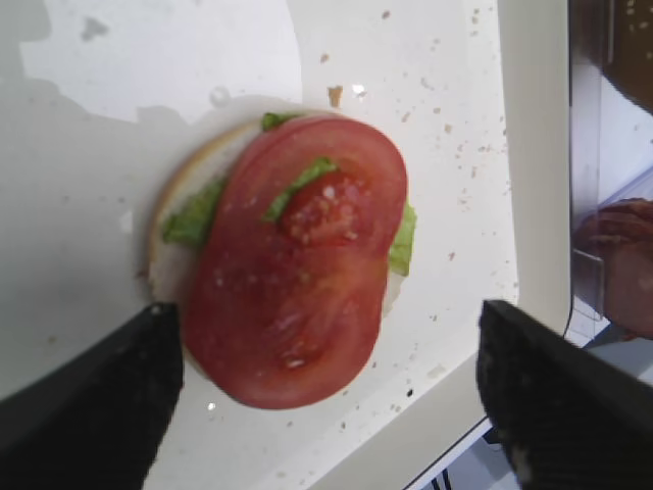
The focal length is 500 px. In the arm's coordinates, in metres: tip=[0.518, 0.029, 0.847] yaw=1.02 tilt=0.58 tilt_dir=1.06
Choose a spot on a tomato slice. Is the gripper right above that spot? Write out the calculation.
Tomato slice: pixel (301, 260)
Where the gripper would land: (279, 293)
Gap right in the image ≈ 0.008 m
Gap up in the image ≈ 0.008 m
Image right, in the arm's axes = (cos(yaw), sin(yaw)) = (cos(1.02), sin(1.02)) = (0.523, 0.852)
Image up, in the arm's axes = (-sin(yaw), cos(yaw)) = (-0.852, 0.523)
Move = gap right · image right + gap up · image up = 0.008 · (0.523, 0.852) + 0.008 · (-0.852, 0.523) = (-0.003, 0.011) m
New position = tip + move = (0.518, 0.029) + (-0.003, 0.011) = (0.515, 0.040) m
Distance to move = √((-0.003)² + 0.011²) = 0.011 m
Lined up (within 0.02 m)? 0.011 < 0.02, so yes
